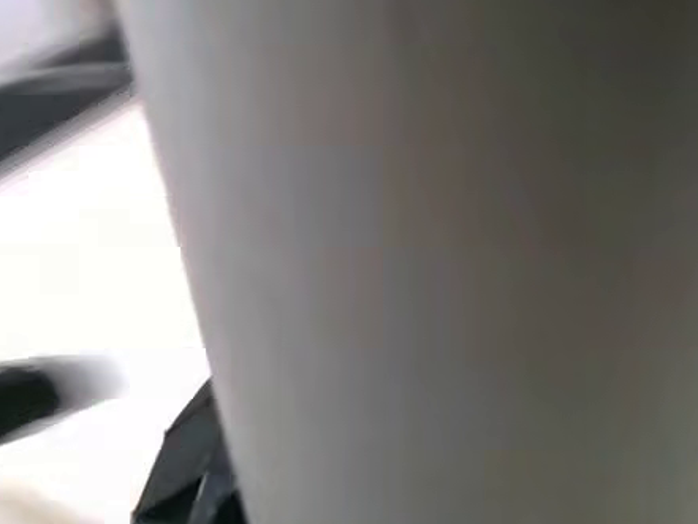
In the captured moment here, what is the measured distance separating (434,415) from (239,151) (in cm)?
2.6

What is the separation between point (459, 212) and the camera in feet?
0.14

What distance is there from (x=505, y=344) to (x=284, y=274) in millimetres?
18

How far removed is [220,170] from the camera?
4.7 centimetres

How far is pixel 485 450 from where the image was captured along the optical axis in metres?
0.06

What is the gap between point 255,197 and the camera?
0.05m

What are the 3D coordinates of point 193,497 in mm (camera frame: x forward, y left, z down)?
(67, 15, 24)

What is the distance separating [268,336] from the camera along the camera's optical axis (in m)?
0.05

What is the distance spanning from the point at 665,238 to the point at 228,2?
0.108ft

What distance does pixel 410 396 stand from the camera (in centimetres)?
5.2

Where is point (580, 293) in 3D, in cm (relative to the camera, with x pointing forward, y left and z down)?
(4.6, -1.7, 0.2)

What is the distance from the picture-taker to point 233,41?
0.134ft

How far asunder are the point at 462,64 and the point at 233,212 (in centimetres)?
2.0

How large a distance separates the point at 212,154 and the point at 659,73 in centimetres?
3.0

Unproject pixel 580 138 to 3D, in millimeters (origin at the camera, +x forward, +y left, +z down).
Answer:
(40, -15, -8)

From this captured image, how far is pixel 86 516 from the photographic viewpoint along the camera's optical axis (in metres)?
0.22

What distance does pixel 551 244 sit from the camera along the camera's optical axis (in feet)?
0.14

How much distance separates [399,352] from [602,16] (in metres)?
0.03
